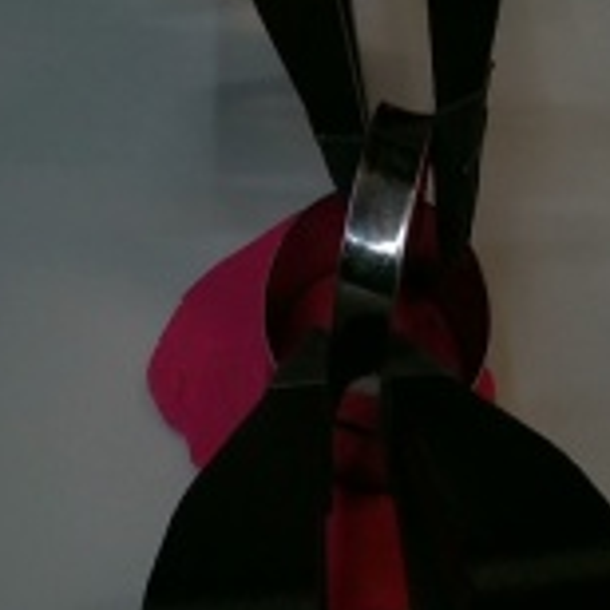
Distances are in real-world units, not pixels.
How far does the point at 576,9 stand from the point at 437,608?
0.196 meters

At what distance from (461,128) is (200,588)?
0.360 feet

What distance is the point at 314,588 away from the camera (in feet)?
0.246

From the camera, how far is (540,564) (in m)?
0.073

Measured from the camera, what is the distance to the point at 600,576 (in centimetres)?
7.1

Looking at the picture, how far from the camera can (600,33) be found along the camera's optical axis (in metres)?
0.230

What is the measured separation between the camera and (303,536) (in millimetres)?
83

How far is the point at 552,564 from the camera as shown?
0.072 meters

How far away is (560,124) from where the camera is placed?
215 millimetres

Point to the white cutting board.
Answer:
[37,196]

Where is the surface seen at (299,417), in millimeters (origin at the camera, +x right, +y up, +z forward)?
(-1, -16, 115)

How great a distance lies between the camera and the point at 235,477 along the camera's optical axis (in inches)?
3.85

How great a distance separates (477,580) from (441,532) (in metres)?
0.015

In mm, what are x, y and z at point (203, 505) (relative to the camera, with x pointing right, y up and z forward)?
(-15, -22, 91)
